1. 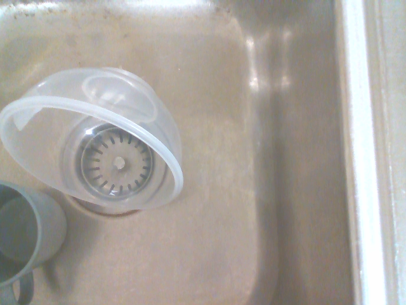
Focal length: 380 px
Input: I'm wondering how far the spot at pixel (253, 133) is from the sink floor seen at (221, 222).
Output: around 0.095 m
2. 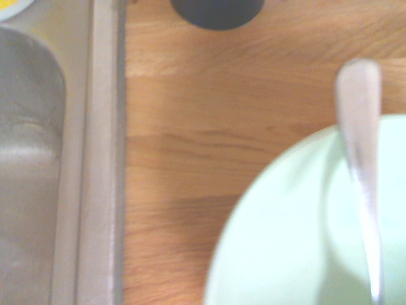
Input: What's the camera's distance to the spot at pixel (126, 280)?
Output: around 0.246 m
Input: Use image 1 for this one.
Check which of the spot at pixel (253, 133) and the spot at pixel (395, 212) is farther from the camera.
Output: the spot at pixel (253, 133)
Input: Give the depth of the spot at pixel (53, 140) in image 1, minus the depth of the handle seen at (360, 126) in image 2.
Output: 0.196 m
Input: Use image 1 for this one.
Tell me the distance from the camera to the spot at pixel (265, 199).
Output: around 0.382 m
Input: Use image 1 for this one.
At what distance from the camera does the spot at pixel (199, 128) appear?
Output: around 0.401 m
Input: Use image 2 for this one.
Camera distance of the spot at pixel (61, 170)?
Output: around 0.266 m
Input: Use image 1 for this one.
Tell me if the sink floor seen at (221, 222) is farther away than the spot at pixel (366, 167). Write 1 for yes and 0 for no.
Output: 1
